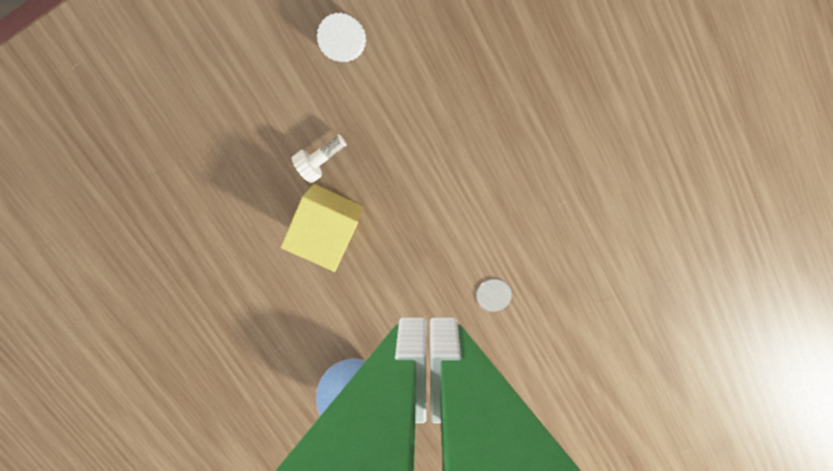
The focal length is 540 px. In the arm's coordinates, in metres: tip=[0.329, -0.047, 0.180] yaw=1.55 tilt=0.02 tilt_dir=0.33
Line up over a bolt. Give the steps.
Bolt: at (316, 159)
Spot straight below the gripper: (426, 183)
Error right in the picture ~ -0.065 m
Error up in the picture ~ 0.018 m
Picture right, in the arm's axes = (cos(yaw), sin(yaw)) = (cos(1.55), sin(1.55)) = (0.021, 1.000)
Picture up, in the arm's axes = (-sin(yaw), cos(yaw)) = (-1.000, 0.021)
Move = error right * picture right + error up * picture up = -0.065 * (0.021, 1.000) + 0.018 * (-1.000, 0.021) = (-0.019, -0.065) m
Goal = tip + move = (0.329, -0.047) + (-0.019, -0.065) = (0.310, -0.112) m
Length of the move = sqrt((-0.019)**2 + (-0.065)**2) = 0.068 m
Lined up already (within 0.02 m)? 0.068 >= 0.02, so no
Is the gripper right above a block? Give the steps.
Block: at (322, 227)
Spot straight below the gripper: (426, 183)
Error right in the picture ~ -0.060 m
Error up in the picture ~ -0.018 m
Picture right, in the arm's axes = (cos(yaw), sin(yaw)) = (cos(1.55), sin(1.55)) = (0.021, 1.000)
Picture up, in the arm's axes = (-sin(yaw), cos(yaw)) = (-1.000, 0.021)
Move = error right * picture right + error up * picture up = -0.060 * (0.021, 1.000) + (-0.018) * (-1.000, 0.021) = (0.017, -0.060) m
Goal = tip + move = (0.329, -0.047) + (0.017, -0.060) = (0.346, -0.107) m
Length of the move = sqrt(0.017**2 + (-0.060)**2) = 0.062 m
Lined up (within 0.02 m)? 0.062 >= 0.02, so no
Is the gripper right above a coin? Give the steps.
Coin: at (493, 294)
Spot straight below the gripper: (426, 183)
Error right in the picture ~ 0.045 m
Error up in the picture ~ -0.075 m
Picture right, in the arm's axes = (cos(yaw), sin(yaw)) = (cos(1.55), sin(1.55)) = (0.021, 1.000)
Picture up, in the arm's axes = (-sin(yaw), cos(yaw)) = (-1.000, 0.021)
Move = error right * picture right + error up * picture up = 0.045 * (0.021, 1.000) + (-0.075) * (-1.000, 0.021) = (0.076, 0.043) m
Goal = tip + move = (0.329, -0.047) + (0.076, 0.043) = (0.405, -0.004) m
Length of the move = sqrt(0.076**2 + 0.043**2) = 0.087 m
Lined up (within 0.02 m)? 0.087 >= 0.02, so no
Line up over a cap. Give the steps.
Cap: at (341, 37)
Spot straight below the gripper: (426, 183)
Error right in the picture ~ -0.047 m
Error up in the picture ~ 0.085 m
Picture right, in the arm's axes = (cos(yaw), sin(yaw)) = (cos(1.55), sin(1.55)) = (0.021, 1.000)
Picture up, in the arm's axes = (-sin(yaw), cos(yaw)) = (-1.000, 0.021)
Move = error right * picture right + error up * picture up = -0.047 * (0.021, 1.000) + 0.085 * (-1.000, 0.021) = (-0.086, -0.045) m
Goal = tip + move = (0.329, -0.047) + (-0.086, -0.045) = (0.243, -0.092) m
Length of the move = sqrt((-0.086)**2 + (-0.045)**2) = 0.097 m
Lined up already (within 0.02 m)? 0.097 >= 0.02, so no
